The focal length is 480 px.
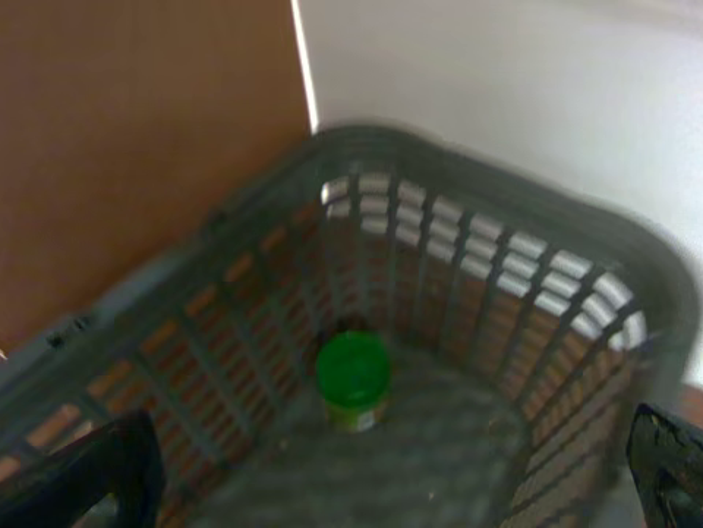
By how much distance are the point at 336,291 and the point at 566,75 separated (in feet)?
0.955

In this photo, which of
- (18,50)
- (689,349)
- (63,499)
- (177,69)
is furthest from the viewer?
(177,69)

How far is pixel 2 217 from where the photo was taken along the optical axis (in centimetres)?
37.1

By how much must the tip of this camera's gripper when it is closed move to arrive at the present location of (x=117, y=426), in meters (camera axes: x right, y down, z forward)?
(-0.049, -0.005, -0.007)

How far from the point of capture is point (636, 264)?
289mm

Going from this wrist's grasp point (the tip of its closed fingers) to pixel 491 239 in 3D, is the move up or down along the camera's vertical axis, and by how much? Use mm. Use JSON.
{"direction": "up", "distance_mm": 53}

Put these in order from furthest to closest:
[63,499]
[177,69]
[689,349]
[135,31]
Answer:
[177,69] → [135,31] → [689,349] → [63,499]

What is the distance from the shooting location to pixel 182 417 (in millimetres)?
371

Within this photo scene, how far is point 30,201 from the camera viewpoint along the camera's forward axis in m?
0.384

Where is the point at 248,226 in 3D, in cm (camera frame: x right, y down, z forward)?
(-7.3, -2.7, 35.0)

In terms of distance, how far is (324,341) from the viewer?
50.2 centimetres

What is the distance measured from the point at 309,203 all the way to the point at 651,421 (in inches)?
13.14

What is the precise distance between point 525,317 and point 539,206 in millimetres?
109

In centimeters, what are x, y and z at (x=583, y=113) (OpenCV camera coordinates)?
(21.2, -13.7, 41.4)

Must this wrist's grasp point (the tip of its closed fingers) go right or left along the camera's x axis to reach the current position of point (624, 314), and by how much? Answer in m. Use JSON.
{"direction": "right", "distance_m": 0.175}

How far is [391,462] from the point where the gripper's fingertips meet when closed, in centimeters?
39.4

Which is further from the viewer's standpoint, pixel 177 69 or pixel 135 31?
pixel 177 69

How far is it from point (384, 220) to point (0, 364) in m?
0.284

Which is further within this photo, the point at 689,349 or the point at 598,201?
the point at 598,201

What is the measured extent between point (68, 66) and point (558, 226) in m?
0.379

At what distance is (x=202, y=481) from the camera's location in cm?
42.2

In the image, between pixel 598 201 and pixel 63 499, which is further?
pixel 598 201

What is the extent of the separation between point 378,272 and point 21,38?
12.88 inches

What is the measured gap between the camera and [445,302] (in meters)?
0.449

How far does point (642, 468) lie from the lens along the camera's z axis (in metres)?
0.085

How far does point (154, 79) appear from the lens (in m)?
0.432

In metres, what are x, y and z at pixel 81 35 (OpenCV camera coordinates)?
(-0.200, -0.170, 0.373)
